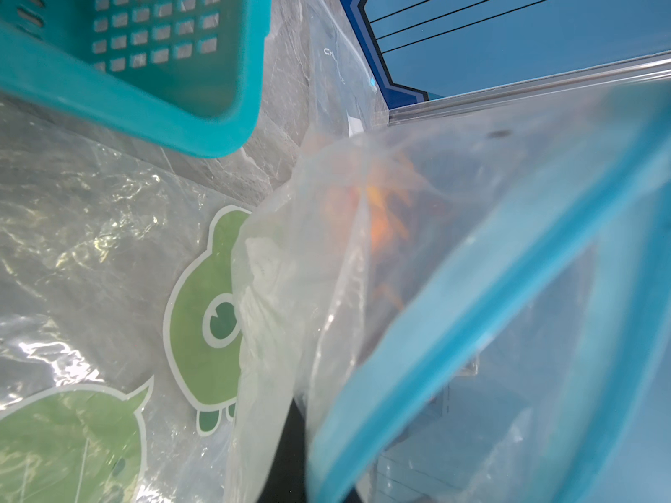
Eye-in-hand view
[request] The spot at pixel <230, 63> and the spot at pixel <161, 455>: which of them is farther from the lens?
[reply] spot at pixel <161, 455>
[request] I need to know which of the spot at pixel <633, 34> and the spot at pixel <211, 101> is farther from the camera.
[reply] spot at pixel <633, 34>
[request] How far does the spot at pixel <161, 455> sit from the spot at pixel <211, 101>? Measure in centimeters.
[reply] 22.8
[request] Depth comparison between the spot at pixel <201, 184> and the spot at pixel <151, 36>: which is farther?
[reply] spot at pixel <201, 184>
